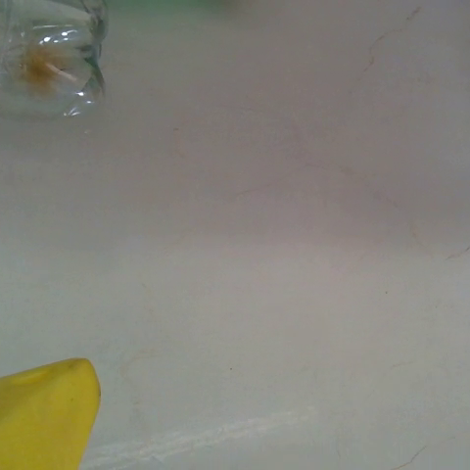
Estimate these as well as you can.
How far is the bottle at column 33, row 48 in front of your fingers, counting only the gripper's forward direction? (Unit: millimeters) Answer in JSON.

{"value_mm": 114}

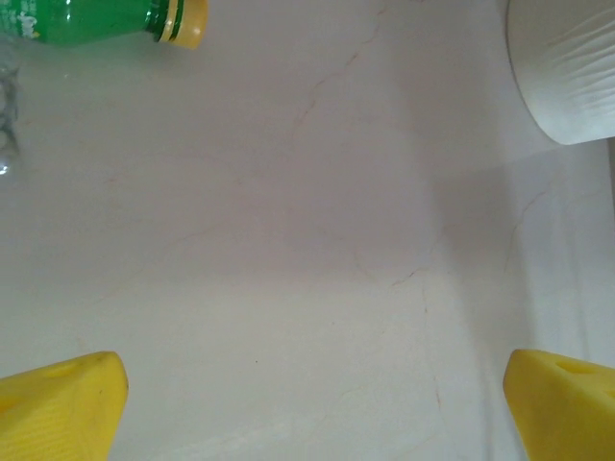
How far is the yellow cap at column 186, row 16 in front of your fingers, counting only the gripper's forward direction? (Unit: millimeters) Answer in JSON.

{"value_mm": 136}

